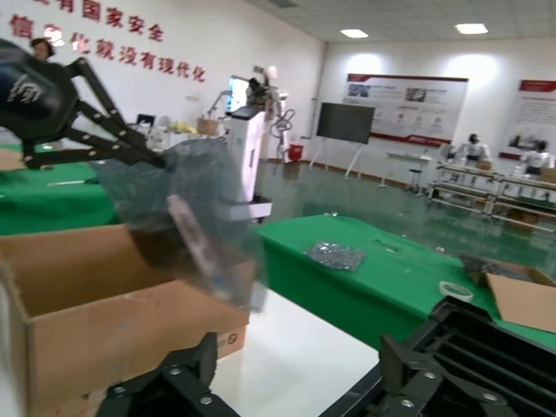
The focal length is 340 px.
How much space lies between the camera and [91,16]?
15.824ft

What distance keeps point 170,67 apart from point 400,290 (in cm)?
587.7

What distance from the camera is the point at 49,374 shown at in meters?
0.356

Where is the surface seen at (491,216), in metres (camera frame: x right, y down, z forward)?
(3.389, 0.096, 5.410)

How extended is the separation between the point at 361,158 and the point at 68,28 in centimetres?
554.9

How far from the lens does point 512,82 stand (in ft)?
18.949

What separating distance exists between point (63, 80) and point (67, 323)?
245 millimetres

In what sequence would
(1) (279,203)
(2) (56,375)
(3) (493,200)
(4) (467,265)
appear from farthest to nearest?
(3) (493,200) → (1) (279,203) → (4) (467,265) → (2) (56,375)

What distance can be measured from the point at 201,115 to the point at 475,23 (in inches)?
195.65

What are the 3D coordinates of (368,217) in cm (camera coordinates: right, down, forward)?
(122.6, 9.5, 469.8)

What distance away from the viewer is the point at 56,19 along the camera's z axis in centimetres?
459.3

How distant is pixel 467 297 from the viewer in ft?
3.203

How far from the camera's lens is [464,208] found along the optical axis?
5.927m

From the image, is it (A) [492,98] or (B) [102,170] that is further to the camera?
(A) [492,98]

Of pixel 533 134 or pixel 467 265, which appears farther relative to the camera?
pixel 533 134

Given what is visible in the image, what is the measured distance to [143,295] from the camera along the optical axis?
412 millimetres

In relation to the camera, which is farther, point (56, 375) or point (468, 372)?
point (468, 372)

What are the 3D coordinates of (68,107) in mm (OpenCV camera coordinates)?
(-196, -96, 313)

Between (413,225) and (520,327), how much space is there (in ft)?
12.903

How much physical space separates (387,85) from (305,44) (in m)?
2.095

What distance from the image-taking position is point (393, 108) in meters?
6.966

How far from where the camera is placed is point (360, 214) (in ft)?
15.734

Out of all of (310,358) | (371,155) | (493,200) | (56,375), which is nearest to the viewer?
(56,375)
